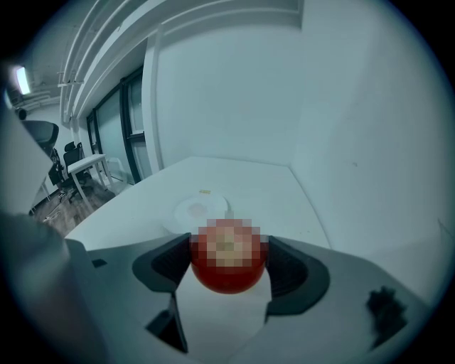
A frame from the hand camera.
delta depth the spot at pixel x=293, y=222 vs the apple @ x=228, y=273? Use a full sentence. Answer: The depth of the spot at pixel x=293, y=222 exceeds that of the apple @ x=228, y=273 by 15.2 cm.
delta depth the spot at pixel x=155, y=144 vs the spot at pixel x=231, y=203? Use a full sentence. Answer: The depth of the spot at pixel x=155, y=144 exceeds that of the spot at pixel x=231, y=203 by 42.9 cm.
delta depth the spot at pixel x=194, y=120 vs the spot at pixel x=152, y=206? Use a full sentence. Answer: The depth of the spot at pixel x=194, y=120 exceeds that of the spot at pixel x=152, y=206 by 33.7 cm.
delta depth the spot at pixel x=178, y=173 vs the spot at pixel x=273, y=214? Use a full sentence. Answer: The depth of the spot at pixel x=178, y=173 exceeds that of the spot at pixel x=273, y=214 by 19.0 cm.
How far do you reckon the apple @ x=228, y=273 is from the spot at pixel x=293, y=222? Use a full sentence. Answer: Measured in 3D, the distance from the apple @ x=228, y=273 to the spot at pixel x=293, y=222 is 21.3 cm.
